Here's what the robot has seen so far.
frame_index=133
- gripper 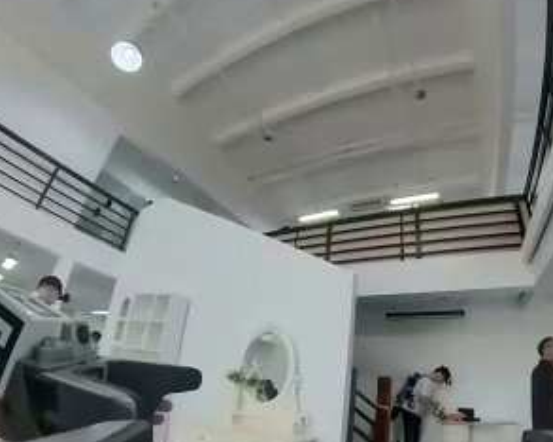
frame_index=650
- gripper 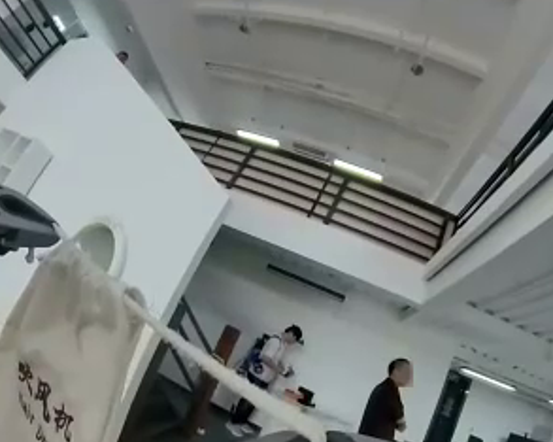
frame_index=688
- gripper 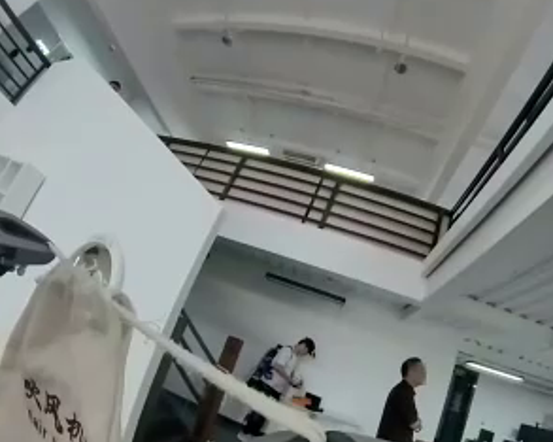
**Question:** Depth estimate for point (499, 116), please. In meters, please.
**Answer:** Maybe 3.90 meters.

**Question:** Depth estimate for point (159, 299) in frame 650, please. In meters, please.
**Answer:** It's about 1.67 meters away.

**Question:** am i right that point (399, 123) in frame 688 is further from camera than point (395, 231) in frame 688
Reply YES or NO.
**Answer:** YES

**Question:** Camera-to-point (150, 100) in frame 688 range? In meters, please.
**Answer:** Point (150, 100) in frame 688 sits about 6.12 meters away.

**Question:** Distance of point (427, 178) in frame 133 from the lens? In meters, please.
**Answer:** Roughly 6.34 meters from the viewpoint.

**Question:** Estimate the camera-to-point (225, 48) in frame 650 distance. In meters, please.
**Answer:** Around 6.00 meters.

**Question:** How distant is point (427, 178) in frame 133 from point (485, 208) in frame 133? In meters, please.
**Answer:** Roughly 3.23 meters in a straight line.

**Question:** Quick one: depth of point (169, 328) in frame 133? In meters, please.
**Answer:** 2.86 meters.

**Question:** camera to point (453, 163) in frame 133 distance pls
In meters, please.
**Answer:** 5.75 meters.

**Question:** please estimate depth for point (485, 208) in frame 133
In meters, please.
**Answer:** It's about 3.30 meters away.

